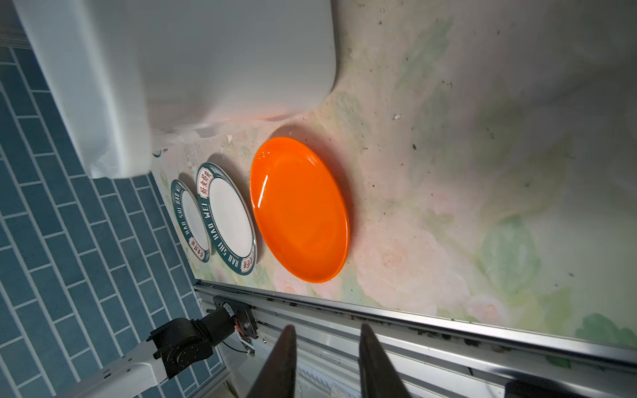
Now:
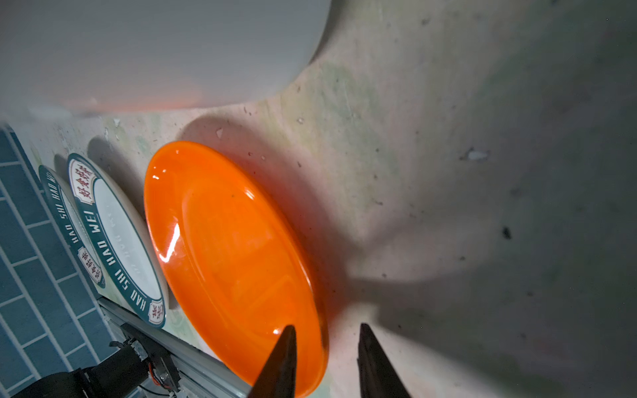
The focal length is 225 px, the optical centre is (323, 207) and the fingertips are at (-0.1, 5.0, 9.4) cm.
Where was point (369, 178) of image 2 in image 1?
[360, 137]
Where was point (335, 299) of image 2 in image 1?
[353, 210]
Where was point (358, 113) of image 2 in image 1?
[352, 109]
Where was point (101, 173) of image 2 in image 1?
[221, 169]
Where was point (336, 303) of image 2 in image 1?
[353, 212]
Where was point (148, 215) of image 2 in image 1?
[251, 182]
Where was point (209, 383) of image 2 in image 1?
[280, 320]
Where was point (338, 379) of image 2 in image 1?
[360, 266]
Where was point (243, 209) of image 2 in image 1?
[303, 169]
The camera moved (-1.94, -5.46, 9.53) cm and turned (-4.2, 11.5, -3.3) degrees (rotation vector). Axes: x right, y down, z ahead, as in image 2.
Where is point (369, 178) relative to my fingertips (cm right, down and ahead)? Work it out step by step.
Same point in image 1: (360, 137)
Lens distortion: small, but non-square pixels can throw off triangulation
Depth by eye ≈ 8.1 cm
Right of the camera = (x - centre x) * depth / focal length = (369 - 323) * 8.1 / 225 = 1.7 cm
Down from the camera = (y - centre y) * depth / focal length = (178 - 207) * 8.1 / 225 = -1.0 cm
From the fingertips = (right, down, depth) - fingertips = (1.7, -1.0, 8.1) - (-0.1, 5.0, 9.4) = (1.8, -6.0, -1.3) cm
Between the fingers? no
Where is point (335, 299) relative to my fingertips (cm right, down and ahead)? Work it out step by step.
Same point in image 1: (353, 210)
Lens distortion: small
Without the rotation = (353, 210) rotated by (4.2, -11.5, 3.3) degrees = (308, 194)
Disparity in y = 194 - 299 = -105 px
Pixels from centre = 194 - 207 = -13 px
Depth = (focal length * move down - pixels from centre * move ahead) / disparity = (225 * (-5.46) - (-13) * 9.53) / (-105) = (-1228.5 - (-123.89)) / (-105) = -1104.61 / (-105) = 10.5 cm
Right of the camera ≈ 0.6 cm
Down from the camera ≈ 4.1 cm
From the fingertips = (right, down, depth) - fingertips = (0.6, 4.1, 10.5) - (-0.1, 5.0, 9.4) = (0.7, -0.9, 1.1) cm
Between the fingers? maybe
